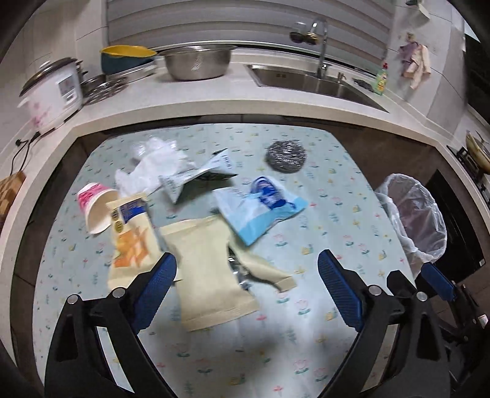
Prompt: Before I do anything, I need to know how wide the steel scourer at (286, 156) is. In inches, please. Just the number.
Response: 3.1

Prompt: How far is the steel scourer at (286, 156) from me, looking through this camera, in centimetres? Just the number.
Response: 32.8

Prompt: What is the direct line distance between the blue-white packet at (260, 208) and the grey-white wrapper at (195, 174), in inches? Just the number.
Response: 3.9

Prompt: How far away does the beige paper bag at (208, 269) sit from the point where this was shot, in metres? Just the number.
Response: 0.193

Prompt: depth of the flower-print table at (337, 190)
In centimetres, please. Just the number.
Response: 32.4

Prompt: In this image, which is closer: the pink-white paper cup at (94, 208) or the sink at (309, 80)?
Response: pink-white paper cup

